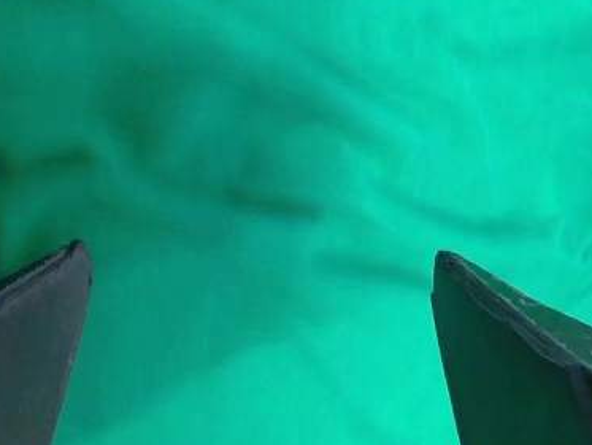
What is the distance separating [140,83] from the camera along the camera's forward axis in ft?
0.513

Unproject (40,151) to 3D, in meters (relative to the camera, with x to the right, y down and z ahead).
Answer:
(-0.060, -0.017, 0.144)

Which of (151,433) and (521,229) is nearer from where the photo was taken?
(151,433)

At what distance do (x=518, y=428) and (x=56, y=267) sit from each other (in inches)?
3.64

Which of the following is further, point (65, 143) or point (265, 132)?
point (265, 132)

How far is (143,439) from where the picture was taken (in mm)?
193

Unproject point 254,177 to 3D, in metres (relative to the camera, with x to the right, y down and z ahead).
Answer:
(-0.013, -0.014, 0.191)

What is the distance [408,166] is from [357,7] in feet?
0.215

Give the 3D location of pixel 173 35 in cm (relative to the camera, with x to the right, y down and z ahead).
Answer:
(-3.2, -4.8, 15.8)

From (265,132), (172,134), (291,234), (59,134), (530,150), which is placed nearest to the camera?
(59,134)

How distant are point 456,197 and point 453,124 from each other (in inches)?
1.27

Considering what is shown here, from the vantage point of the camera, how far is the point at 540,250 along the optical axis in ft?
1.081

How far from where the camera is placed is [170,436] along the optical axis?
0.656 feet

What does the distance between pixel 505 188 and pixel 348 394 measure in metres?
0.118

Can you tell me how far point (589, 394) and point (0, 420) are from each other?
9.1cm

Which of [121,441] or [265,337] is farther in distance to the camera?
[265,337]

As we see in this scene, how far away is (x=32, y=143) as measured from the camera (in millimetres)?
143

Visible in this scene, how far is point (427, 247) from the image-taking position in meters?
0.264

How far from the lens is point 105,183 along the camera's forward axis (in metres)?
0.158

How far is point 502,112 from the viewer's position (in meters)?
0.274

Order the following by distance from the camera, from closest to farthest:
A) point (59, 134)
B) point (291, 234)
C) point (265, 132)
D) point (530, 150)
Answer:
point (59, 134)
point (265, 132)
point (291, 234)
point (530, 150)

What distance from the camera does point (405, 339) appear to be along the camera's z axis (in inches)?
10.87

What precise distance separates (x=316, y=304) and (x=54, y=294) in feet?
0.385
